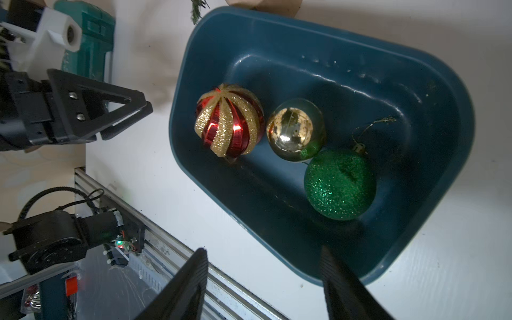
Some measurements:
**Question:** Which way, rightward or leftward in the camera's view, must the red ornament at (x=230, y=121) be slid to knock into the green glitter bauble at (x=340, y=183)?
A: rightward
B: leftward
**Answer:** A: rightward

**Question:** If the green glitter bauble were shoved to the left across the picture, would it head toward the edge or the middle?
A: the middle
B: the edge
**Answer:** A: the middle

